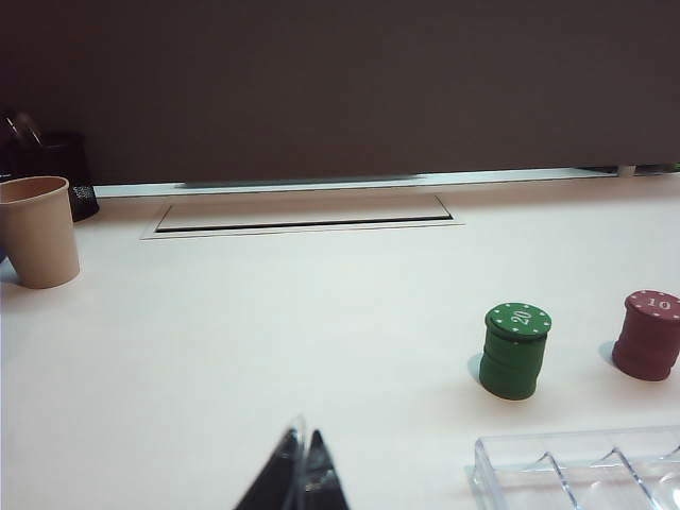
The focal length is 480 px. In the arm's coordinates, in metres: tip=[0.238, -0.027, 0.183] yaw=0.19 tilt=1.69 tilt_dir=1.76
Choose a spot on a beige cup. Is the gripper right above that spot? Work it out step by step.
Beige cup: pixel (36, 223)
Spot straight below the gripper: below the image
Gap right in the image ≈ -0.279 m
Gap up in the image ≈ 0.340 m
Image right, in the arm's axes = (cos(yaw), sin(yaw)) = (cos(0.19), sin(0.19)) = (0.982, 0.189)
Image up, in the arm's axes = (-sin(yaw), cos(yaw)) = (-0.189, 0.982)
Move = gap right * image right + gap up * image up = -0.279 * (0.982, 0.189) + 0.340 * (-0.189, 0.982) = (-0.338, 0.281) m
New position = tip + move = (0.238, -0.027) + (-0.338, 0.281) = (-0.100, 0.254) m
Distance to move = sqrt((-0.338)^2 + 0.281^2) = 0.440 m
Lined up (within 0.02 m)? 0.440 >= 0.02, so no
